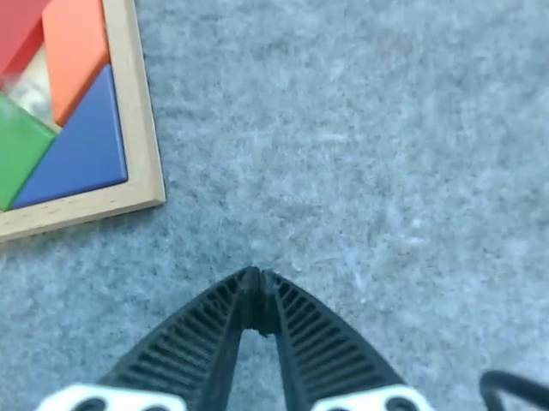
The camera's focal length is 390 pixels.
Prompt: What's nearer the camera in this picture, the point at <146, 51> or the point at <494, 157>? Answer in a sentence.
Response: That's the point at <494, 157>.

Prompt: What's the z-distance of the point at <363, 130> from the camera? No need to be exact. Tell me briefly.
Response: Roughly 14 cm from the viewpoint.

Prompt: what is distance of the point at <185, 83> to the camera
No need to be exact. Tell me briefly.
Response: Approximately 15 cm.

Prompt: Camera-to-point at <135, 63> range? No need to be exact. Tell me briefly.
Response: Maybe 15 cm.

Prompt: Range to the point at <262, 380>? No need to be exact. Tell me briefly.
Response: Depth: 13 cm.

